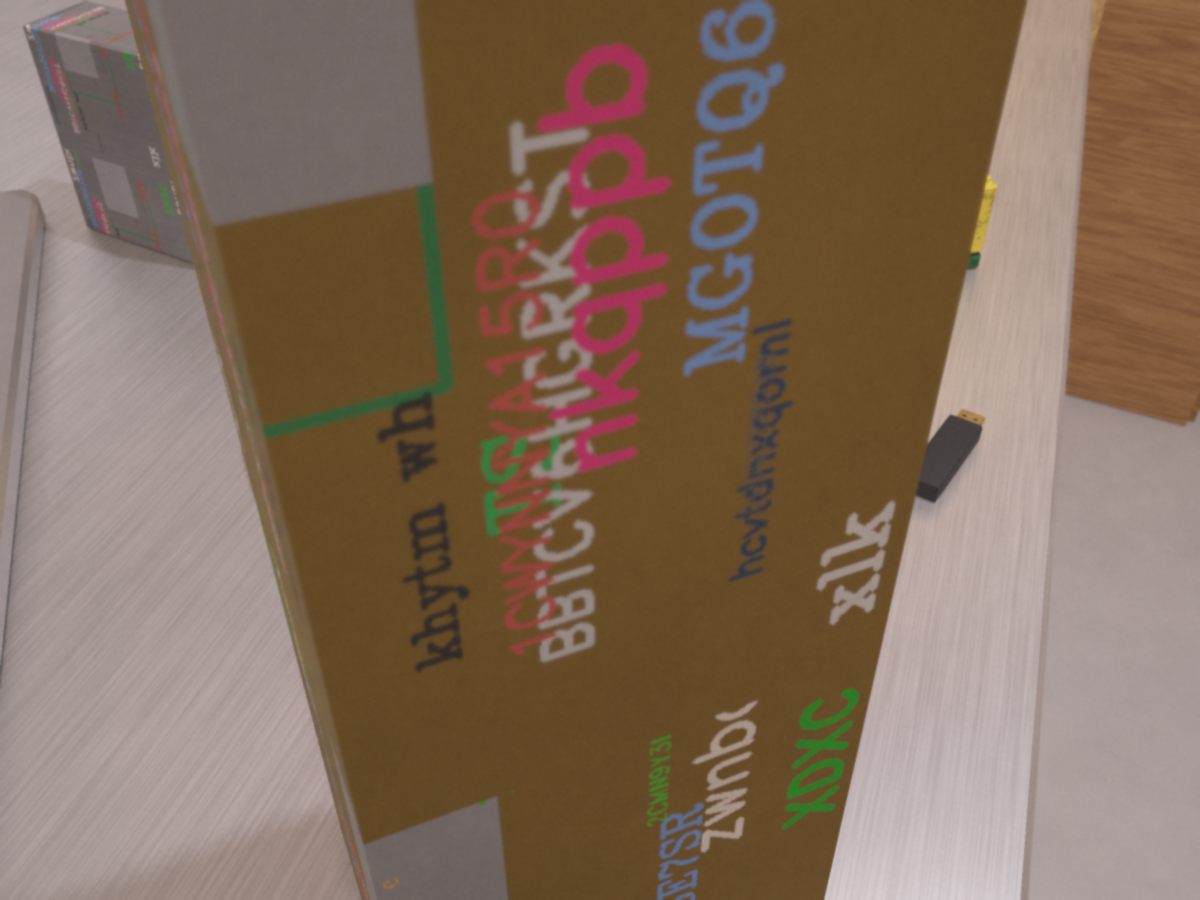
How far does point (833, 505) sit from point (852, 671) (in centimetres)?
3.5

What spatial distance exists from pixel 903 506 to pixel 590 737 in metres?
0.05

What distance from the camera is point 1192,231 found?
120.6 cm

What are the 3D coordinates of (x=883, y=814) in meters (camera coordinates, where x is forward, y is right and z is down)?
(0.267, 0.064, 0.082)

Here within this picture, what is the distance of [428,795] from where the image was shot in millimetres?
140

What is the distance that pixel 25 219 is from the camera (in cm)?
45.4

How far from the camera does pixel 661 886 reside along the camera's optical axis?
0.581 ft

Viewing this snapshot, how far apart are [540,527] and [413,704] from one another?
0.03 metres

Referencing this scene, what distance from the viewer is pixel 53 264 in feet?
1.48

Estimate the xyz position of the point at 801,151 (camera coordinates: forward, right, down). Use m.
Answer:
(0.105, 0.018, -0.027)

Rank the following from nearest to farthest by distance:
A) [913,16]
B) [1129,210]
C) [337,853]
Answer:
[913,16] < [337,853] < [1129,210]

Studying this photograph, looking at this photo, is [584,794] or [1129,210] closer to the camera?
[584,794]

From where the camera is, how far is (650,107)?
0.315 ft

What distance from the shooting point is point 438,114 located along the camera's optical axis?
8.9 cm

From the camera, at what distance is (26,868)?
25.8 centimetres

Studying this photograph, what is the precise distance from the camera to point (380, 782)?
0.442ft

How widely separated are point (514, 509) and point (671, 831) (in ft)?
0.24

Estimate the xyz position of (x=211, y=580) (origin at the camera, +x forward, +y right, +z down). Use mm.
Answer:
(324, -106, 36)

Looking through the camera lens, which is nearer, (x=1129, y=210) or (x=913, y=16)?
(x=913, y=16)

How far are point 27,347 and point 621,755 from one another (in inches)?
12.78

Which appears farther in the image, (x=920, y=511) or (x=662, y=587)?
(x=920, y=511)

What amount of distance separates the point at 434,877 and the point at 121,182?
36.7cm

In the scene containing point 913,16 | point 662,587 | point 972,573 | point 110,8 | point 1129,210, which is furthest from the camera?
point 1129,210
